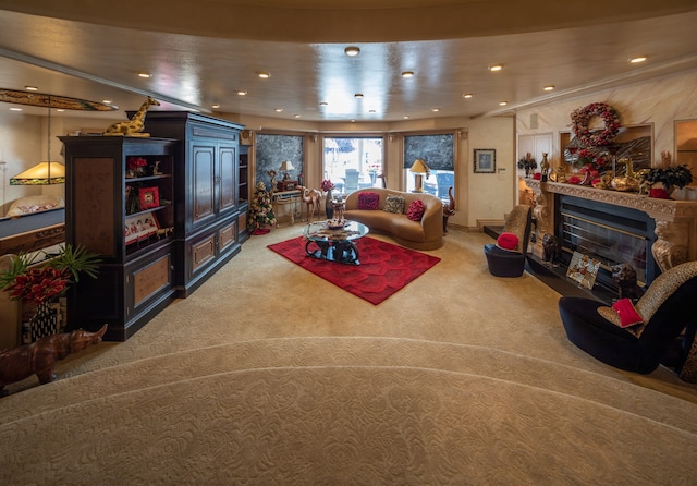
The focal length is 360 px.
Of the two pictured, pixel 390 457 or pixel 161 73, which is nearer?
pixel 390 457

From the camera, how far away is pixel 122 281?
329cm

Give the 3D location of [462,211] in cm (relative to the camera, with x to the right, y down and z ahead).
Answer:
(269, -73, 856)

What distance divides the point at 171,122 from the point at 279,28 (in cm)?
203

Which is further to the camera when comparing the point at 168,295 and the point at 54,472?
the point at 168,295

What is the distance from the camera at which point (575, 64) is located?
3.66 metres

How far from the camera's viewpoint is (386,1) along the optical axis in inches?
112

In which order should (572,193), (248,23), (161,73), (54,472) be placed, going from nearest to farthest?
(54,472) < (248,23) < (161,73) < (572,193)

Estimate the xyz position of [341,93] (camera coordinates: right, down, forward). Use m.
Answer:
(-0.10, -2.18, 5.29)

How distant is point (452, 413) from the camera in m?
1.93

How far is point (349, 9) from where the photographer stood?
9.66 feet

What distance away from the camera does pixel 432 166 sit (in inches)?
358

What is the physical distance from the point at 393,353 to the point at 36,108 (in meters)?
7.75

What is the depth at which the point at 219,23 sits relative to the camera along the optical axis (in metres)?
2.90

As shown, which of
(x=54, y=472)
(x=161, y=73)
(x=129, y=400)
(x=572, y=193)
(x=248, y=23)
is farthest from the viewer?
(x=572, y=193)

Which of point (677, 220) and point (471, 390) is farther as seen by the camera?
point (677, 220)

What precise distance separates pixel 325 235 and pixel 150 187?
8.43 ft

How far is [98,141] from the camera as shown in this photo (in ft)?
10.4

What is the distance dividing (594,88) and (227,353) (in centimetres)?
529

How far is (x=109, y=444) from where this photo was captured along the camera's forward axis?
1.69 m

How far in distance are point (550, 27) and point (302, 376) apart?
3.09 m

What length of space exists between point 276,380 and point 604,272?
4.28 m

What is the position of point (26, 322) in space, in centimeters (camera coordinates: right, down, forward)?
(-257, 63, 290)
